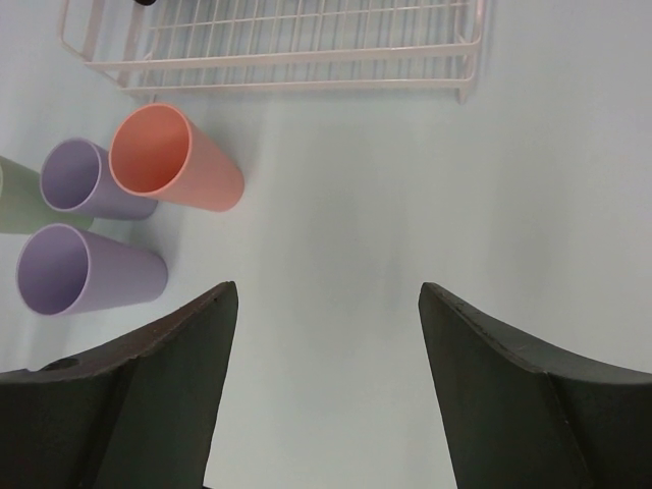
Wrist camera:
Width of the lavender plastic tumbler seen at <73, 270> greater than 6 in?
no
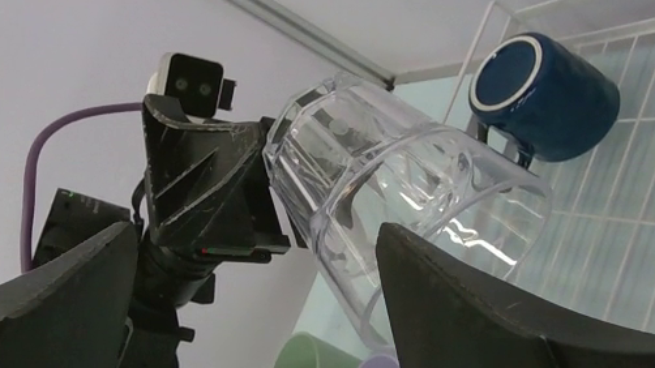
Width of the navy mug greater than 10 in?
no
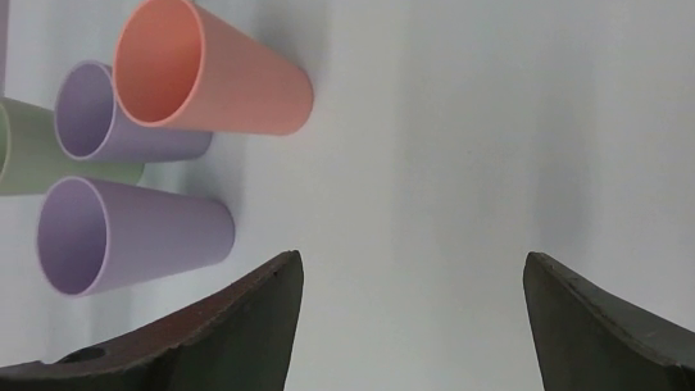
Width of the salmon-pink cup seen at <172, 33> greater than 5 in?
no
